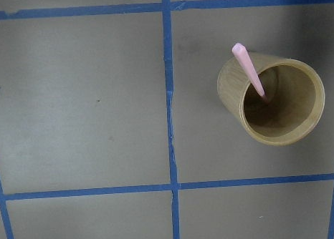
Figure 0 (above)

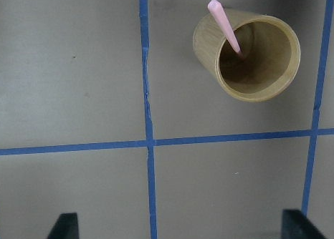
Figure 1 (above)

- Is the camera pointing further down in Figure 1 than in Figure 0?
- yes
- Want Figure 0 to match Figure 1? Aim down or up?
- down
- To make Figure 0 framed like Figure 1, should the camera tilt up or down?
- down
